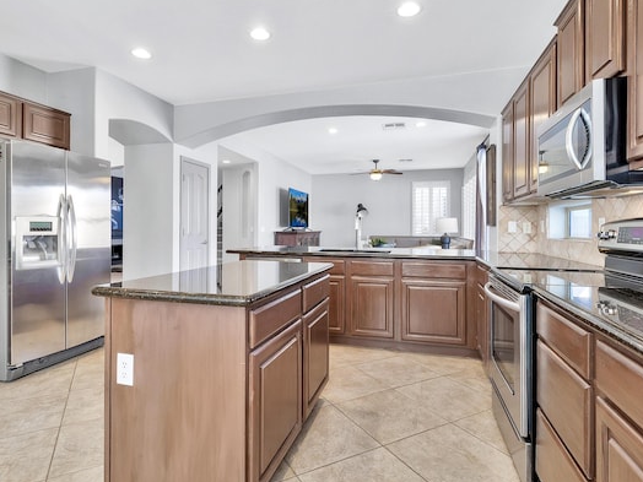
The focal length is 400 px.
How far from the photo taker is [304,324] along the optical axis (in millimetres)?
2063

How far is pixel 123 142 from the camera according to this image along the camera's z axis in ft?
16.3

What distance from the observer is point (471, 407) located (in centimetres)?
256

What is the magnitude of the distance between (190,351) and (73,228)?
2.42 metres

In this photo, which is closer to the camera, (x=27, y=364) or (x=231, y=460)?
(x=231, y=460)

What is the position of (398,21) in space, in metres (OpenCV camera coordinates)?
(0.56, -1.61, 2.93)

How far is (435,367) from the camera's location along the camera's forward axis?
3301mm

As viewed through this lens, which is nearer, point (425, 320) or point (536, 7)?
point (536, 7)

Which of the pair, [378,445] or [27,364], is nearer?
[378,445]

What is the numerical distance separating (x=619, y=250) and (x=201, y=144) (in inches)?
180

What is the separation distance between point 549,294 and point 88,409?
2605mm

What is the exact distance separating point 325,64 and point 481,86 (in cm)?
152

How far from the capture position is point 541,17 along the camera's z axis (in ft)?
9.52

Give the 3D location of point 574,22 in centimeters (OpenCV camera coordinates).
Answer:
(127, -110, 205)

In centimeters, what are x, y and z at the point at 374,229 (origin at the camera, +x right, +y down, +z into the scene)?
(141, -30, 1069)

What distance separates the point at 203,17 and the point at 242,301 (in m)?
2.44

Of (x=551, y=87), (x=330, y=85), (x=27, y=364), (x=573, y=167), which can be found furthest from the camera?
(x=330, y=85)

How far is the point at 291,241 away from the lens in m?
8.38

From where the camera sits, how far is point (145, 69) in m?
3.73

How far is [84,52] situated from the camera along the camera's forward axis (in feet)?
11.0

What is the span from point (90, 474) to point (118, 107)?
3.41m

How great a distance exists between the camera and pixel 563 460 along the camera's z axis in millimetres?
1368

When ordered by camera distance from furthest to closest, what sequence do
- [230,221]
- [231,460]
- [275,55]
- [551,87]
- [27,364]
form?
[230,221], [275,55], [27,364], [551,87], [231,460]
